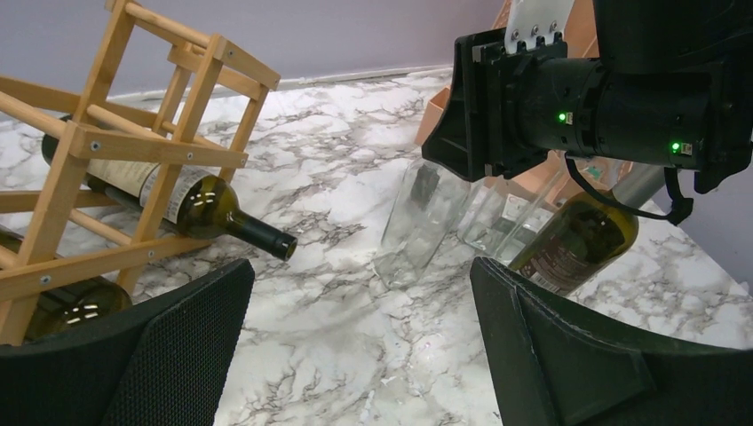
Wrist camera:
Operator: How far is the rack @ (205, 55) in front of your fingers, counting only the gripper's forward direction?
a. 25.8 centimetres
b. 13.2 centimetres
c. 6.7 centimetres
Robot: a.
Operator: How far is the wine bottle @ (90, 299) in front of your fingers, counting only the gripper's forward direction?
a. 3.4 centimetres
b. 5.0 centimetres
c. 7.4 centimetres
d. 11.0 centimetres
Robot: c.
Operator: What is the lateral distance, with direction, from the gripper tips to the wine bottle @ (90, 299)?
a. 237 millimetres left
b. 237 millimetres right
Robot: a.
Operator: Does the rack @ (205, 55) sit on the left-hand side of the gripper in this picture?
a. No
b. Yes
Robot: b.
